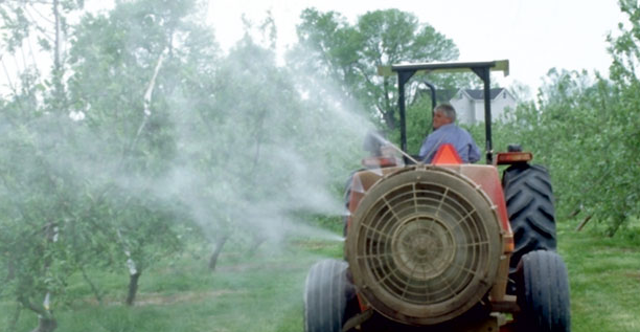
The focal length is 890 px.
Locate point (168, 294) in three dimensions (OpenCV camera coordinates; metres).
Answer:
(-2.16, 1.84, 12.72)

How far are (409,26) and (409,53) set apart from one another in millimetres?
1227

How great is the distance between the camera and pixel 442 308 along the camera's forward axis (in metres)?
5.90

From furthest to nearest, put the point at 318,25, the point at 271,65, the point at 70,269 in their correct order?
the point at 318,25 > the point at 271,65 > the point at 70,269

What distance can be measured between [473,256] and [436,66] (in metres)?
2.64

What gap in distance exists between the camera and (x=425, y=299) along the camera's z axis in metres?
5.94

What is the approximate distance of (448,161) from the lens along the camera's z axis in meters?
6.94

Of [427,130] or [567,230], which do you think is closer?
[427,130]

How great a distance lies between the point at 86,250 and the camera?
309 inches

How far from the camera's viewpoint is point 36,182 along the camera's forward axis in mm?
7694

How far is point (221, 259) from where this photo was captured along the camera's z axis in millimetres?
17851

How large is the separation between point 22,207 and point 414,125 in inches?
454

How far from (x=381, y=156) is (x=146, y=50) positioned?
13.3 ft

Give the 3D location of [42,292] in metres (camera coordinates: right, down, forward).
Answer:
(-2.38, 1.08, 7.58)

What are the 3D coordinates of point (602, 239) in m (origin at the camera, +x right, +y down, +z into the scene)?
(6.37, 1.65, 20.35)

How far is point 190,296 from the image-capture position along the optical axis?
12346mm

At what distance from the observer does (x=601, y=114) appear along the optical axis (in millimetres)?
16699

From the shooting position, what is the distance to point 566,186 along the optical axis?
18.1 metres

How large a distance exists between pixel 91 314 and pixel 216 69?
3.93 metres

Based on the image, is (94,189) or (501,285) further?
(94,189)

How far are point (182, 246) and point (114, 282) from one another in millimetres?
5421

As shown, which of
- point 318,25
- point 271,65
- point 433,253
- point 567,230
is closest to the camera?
point 433,253

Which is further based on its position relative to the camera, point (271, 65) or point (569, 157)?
point (569, 157)
